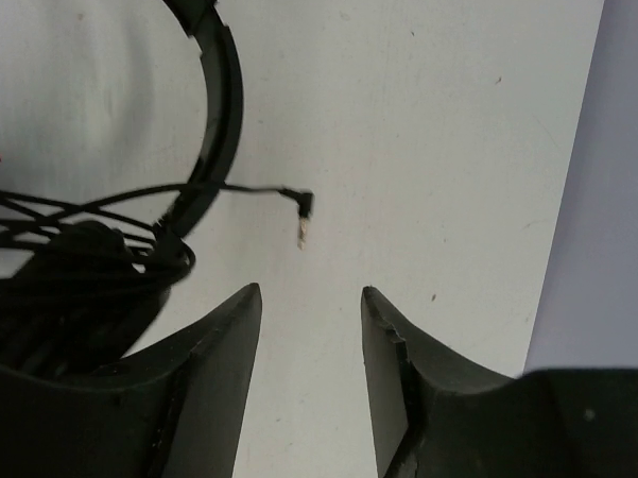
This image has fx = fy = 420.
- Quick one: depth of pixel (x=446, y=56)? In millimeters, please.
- Its depth is about 325 millimeters.
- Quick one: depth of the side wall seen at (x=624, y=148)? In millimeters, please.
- Its depth is about 444 millimeters.
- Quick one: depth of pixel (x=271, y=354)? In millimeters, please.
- Its depth is about 294 millimeters.
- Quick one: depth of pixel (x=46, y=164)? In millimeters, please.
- Its depth is about 193 millimeters.
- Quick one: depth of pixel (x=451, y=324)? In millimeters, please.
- Its depth is about 418 millimeters.
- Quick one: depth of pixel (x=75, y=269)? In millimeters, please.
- Its depth is about 106 millimeters.
